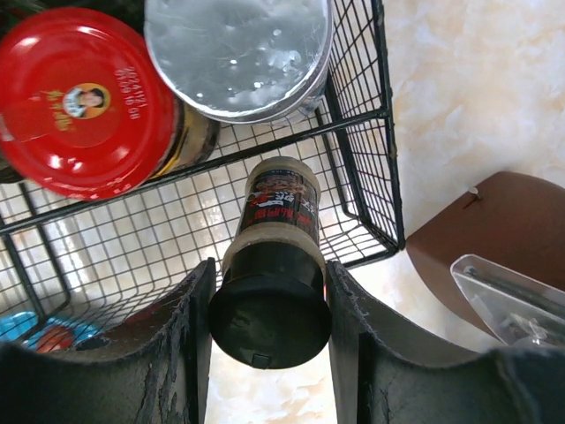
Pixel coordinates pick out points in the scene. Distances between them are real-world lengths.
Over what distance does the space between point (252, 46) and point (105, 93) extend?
5.5 centimetres

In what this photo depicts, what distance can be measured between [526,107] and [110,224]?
0.349 metres

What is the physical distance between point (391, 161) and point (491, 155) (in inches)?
7.46

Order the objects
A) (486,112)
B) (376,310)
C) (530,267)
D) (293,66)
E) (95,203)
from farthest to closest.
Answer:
(486,112), (530,267), (95,203), (293,66), (376,310)

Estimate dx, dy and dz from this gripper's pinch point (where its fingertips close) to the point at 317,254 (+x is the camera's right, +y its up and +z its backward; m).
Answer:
(0.016, 0.006, 0.014)

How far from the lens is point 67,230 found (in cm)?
31.2

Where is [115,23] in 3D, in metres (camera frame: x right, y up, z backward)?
(-0.057, 0.064, -0.128)

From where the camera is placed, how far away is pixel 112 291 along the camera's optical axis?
32.3 cm

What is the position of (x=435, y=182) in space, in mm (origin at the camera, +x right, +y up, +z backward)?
(125, 24, -312)

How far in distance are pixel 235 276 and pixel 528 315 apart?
185 millimetres

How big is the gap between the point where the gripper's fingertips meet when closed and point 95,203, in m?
0.085

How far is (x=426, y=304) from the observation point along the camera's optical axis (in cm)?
33.0

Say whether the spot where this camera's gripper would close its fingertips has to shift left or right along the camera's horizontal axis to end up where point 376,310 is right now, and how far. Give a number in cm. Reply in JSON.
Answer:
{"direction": "right", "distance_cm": 2.7}

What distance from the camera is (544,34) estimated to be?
29.4cm

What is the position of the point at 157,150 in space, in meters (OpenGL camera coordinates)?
(-0.045, 0.022, -0.138)

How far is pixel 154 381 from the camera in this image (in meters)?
0.065

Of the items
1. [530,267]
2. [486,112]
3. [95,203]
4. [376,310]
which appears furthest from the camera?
[486,112]

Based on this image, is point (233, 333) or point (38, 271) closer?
point (233, 333)

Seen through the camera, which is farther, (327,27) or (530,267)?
(530,267)

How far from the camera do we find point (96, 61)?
0.129 metres

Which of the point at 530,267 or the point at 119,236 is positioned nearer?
the point at 530,267

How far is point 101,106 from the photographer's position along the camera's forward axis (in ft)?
0.433

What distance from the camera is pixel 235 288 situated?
4.55 inches

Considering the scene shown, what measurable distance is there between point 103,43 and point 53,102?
1.06 inches

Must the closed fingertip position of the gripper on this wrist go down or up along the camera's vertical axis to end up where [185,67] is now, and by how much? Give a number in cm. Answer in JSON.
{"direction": "up", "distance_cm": 6.6}

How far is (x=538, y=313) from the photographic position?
20.2 centimetres
